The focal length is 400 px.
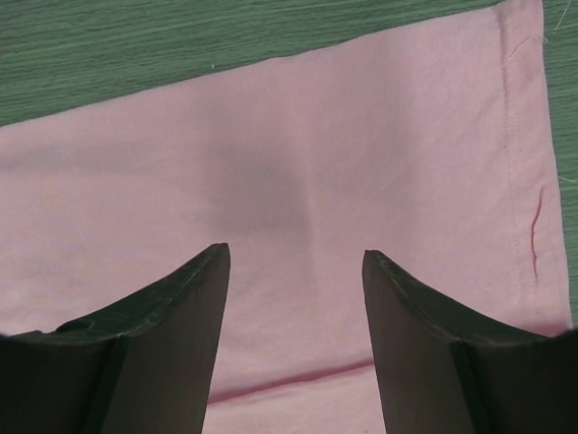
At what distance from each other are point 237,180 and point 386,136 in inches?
3.49

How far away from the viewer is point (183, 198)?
23.3 cm

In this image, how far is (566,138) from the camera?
22.0 cm

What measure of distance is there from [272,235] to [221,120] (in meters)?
0.072

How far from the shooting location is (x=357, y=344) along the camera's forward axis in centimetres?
24.0

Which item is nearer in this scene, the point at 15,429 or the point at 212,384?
the point at 15,429

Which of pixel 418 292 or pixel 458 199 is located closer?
pixel 418 292

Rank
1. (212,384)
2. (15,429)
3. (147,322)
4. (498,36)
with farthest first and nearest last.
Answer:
(212,384)
(498,36)
(147,322)
(15,429)

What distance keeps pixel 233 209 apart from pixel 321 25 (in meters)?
0.115

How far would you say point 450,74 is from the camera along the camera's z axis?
218 millimetres

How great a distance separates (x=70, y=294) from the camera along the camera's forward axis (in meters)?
0.242

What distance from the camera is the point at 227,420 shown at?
24.9cm

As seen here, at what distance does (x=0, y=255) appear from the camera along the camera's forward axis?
0.790ft

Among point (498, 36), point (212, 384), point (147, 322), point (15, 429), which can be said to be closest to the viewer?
point (15, 429)

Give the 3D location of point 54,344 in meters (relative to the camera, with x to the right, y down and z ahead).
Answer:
(-0.027, 0.015, 0.047)

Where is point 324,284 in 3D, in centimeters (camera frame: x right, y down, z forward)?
(2.1, 4.0, 23.6)

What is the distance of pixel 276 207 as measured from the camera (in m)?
0.231

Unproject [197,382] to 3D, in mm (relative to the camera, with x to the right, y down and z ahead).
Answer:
(-25, 45, 110)

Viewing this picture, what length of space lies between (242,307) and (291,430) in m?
0.084

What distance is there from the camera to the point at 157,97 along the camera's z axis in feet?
0.741

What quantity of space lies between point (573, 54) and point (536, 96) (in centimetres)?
3.0

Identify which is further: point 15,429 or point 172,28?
point 172,28

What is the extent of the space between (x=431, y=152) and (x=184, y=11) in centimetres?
16.0
